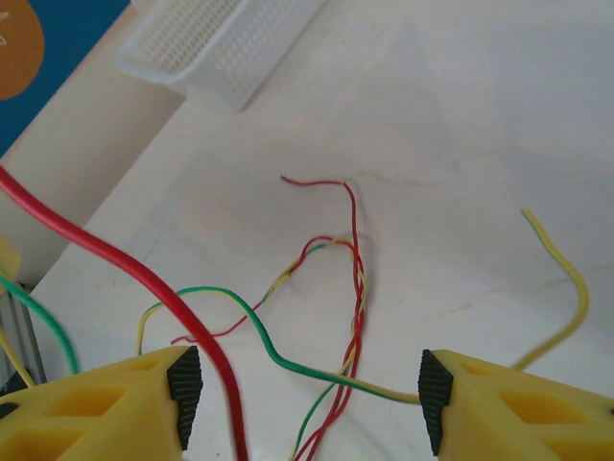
What translation, sideways and vertical only, points the jaws at the basket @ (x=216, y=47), in millimeters? Just the number. Use signs: + is left and up. [106, 66]
